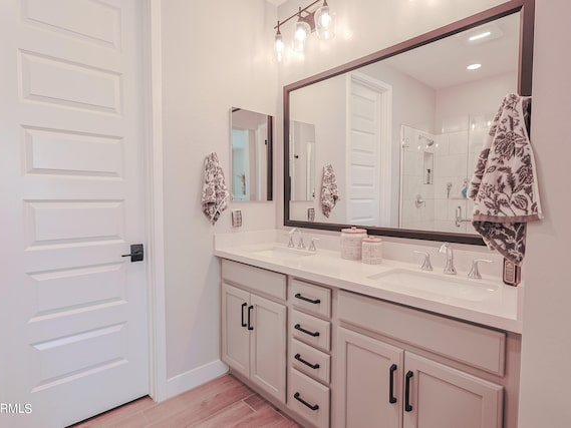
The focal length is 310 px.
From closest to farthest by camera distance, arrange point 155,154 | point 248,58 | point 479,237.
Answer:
point 479,237, point 155,154, point 248,58

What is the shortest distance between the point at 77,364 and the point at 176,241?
832 millimetres

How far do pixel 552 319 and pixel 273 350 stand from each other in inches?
51.8

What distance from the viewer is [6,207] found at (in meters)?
1.46

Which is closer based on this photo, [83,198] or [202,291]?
[83,198]

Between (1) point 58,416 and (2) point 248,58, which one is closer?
(1) point 58,416

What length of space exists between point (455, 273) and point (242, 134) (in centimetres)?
160

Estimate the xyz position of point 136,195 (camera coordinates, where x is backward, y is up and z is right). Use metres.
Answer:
(-1.84, 0.11, -0.89)

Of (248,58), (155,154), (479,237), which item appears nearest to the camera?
(479,237)

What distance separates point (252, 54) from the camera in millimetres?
2287

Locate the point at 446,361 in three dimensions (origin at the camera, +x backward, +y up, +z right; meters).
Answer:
(-1.10, -0.52, 0.56)

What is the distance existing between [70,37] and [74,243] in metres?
1.07

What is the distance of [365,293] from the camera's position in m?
1.29

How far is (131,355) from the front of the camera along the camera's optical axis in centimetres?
186

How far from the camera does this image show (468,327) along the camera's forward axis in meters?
1.03

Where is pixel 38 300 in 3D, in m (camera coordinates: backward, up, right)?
(-1.55, -0.44, -1.25)

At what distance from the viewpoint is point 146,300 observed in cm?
190

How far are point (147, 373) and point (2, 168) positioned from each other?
138 cm

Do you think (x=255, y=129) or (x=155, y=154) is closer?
(x=155, y=154)

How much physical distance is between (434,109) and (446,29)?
38 cm

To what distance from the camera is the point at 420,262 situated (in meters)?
1.65

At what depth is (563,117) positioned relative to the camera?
0.77 metres

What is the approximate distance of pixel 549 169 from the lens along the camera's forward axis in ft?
2.64
